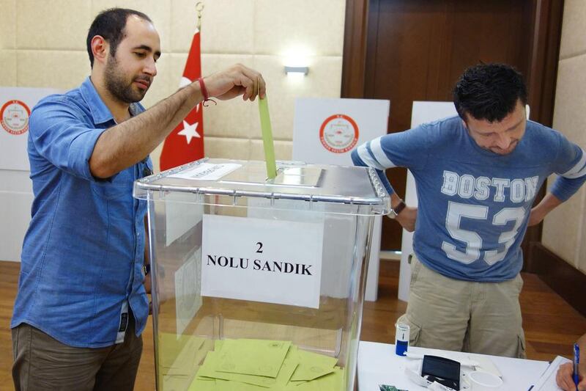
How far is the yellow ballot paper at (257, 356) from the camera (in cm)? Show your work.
Edge pixels: (217, 351), (284, 359)
True size ≈ 8.4 cm
Apparent size = √((284 − 217)² + (359 − 351)²) = 67 px
Focal length ≈ 470 px
Depth = focal length × true size / apparent size = 470 × 8.4 / 67 = 58.9 cm
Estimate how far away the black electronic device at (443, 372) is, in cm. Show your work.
Edge pixels: (421, 365), (460, 377)
True size ≈ 8.6 cm
Apparent size = √((460 − 421)² + (377 − 365)²) = 41 px
Depth = focal length × true size / apparent size = 470 × 8.6 / 41 = 98.6 cm
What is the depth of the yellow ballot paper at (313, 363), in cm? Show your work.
Edge pixels: (290, 381), (336, 360)
True size ≈ 6.3 cm
Apparent size = √((336 − 290)² + (381 − 360)²) = 51 px
Depth = focal length × true size / apparent size = 470 × 6.3 / 51 = 58.1 cm
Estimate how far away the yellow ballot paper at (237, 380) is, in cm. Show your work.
Edge pixels: (197, 371), (288, 371)
True size ≈ 11.1 cm
Apparent size = 288 − 197 = 91 px
Depth = focal length × true size / apparent size = 470 × 11.1 / 91 = 57.3 cm
